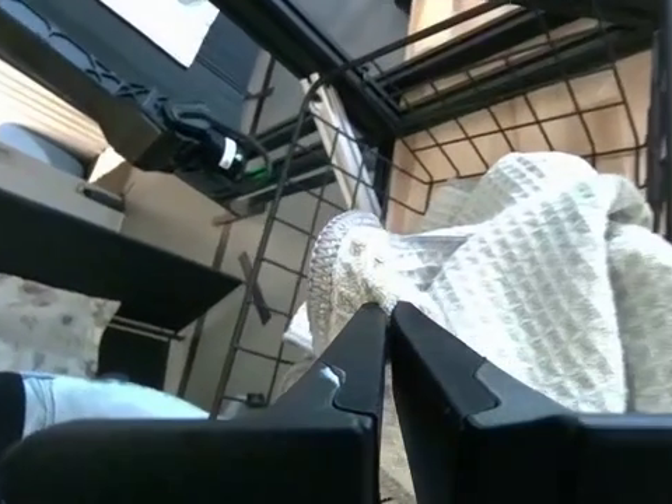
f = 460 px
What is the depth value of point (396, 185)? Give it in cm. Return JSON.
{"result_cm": 41.3}
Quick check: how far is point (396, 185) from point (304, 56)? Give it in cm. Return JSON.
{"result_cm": 13.5}
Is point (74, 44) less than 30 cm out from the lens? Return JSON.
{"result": false}
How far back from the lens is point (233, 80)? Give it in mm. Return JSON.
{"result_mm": 2727}
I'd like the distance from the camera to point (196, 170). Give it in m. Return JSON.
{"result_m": 0.560}
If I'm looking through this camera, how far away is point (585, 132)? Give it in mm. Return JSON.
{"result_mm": 299}
